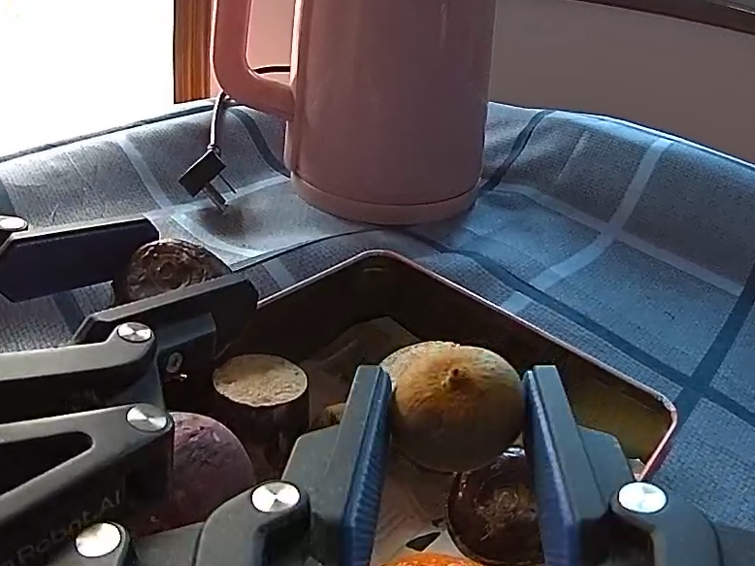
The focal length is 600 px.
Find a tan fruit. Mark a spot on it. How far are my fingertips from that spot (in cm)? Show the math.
Where the fingertips would meet: pixel (456, 393), depth ≈ 12.9 cm
Tan fruit: pixel (457, 406), depth ≈ 10.6 cm
Ahead = object depth − fingertip depth = 10.6 − 12.9 = -2.3 cm
Right of the fingertips ≈ 0.0 cm
Down from the fingertips ≈ -0.4 cm
Total distance = √(ahead² + right² + down²) = √((-2.3)² + 0.0² + (-0.4)²) = 2.3 cm
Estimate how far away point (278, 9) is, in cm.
100.6
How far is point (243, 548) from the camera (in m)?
0.065
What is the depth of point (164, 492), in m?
0.084
